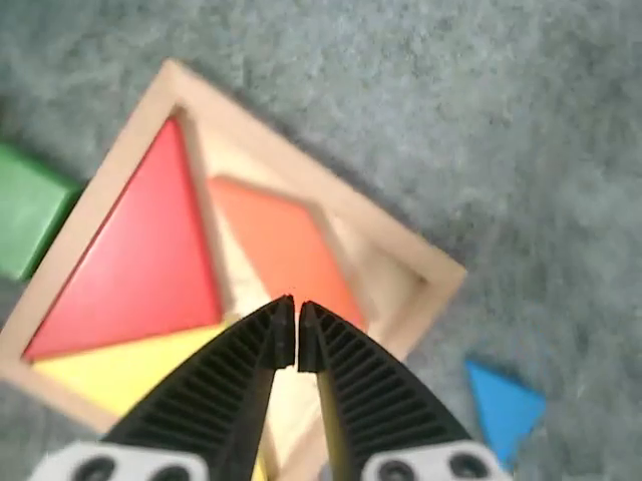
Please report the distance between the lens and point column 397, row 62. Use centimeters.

15.4 cm

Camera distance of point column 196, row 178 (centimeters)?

15.5 cm

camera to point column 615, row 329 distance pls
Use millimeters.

177 mm

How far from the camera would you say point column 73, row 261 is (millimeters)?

150 mm

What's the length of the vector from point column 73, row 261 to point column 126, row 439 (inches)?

3.7 in

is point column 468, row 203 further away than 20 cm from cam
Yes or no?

No

